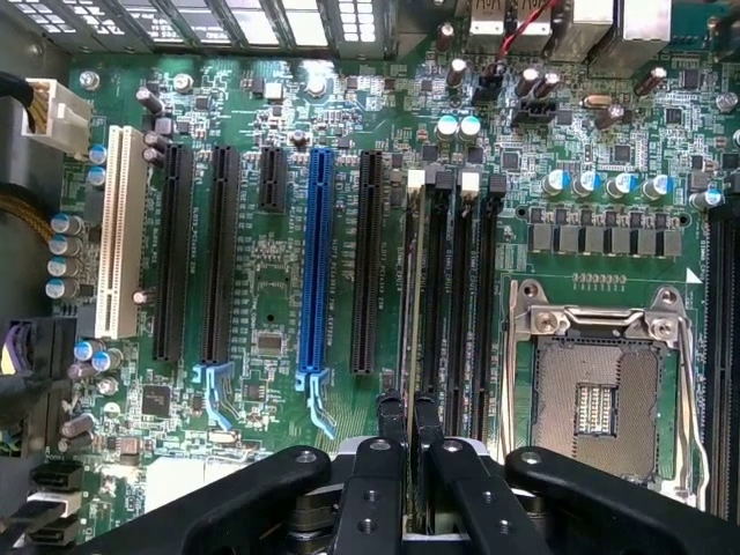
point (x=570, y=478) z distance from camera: 9.3 cm
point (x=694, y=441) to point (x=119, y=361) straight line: 23.9 cm
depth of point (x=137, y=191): 18.7 cm
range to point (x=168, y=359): 18.4 cm
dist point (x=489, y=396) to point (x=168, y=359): 13.1 cm
